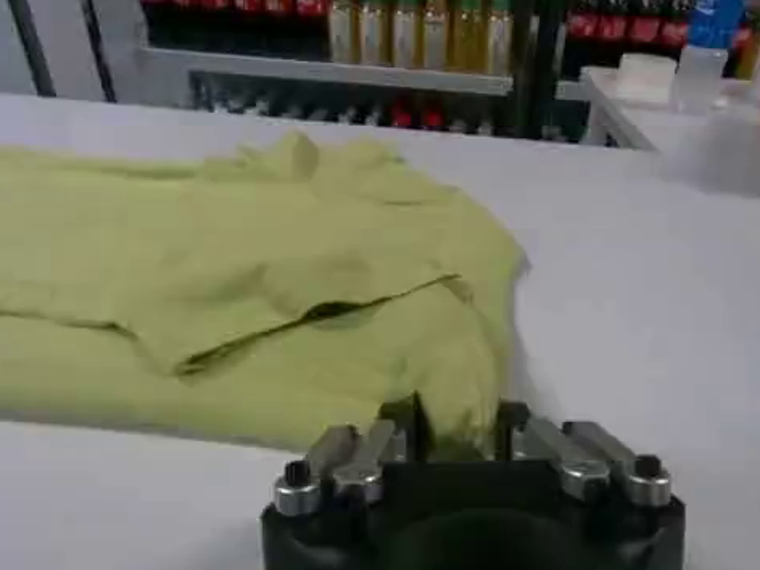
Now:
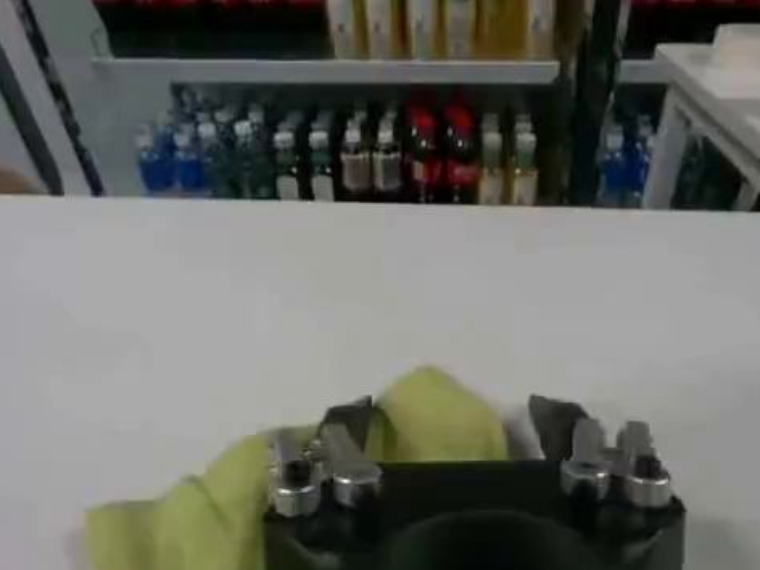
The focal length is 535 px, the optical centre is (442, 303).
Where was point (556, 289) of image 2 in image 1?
[450, 164]
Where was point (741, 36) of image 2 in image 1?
[639, 62]
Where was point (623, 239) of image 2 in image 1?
[501, 150]
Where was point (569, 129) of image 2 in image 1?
[518, 132]
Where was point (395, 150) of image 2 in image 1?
hidden
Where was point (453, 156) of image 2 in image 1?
hidden
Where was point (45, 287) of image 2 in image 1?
[142, 141]
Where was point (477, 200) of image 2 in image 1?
hidden
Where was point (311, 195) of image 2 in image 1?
hidden
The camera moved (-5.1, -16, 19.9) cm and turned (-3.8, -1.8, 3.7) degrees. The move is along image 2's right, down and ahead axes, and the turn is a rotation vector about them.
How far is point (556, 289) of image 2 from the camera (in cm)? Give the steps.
In image 1: (450, 164)
Lens distortion: small
Without the rotation = (450, 164) rotated by (3.8, 1.8, -3.7) degrees = (457, 125)
Shift in y = 125 − 289 = -164 px
Pixels from centre = 125 − 303 = -178 px
Depth = (focal length × move down − pixels from centre × move ahead) / shift = (535 × (-16) − (-178) × 19.9) / (-164) = (-8560 − (-3542.2)) / (-164) = -5017.8 / (-164) = 30.6 cm
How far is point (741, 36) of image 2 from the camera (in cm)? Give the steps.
In image 1: (639, 62)
Lens distortion: small
Without the rotation = (639, 62) rotated by (3.8, 1.8, -3.7) degrees = (647, 1)
Shift in x = 647 − 741 = -94 px
Pixels from centre = 647 − 442 = 205 px
Depth = (focal length × move right − pixels from centre × move ahead) / shift = (535 × (-5.1) − 205 × 19.9) / (-94) = (-2728.5 − 4079.5) / (-94) = -6808 / (-94) = 72.4 cm
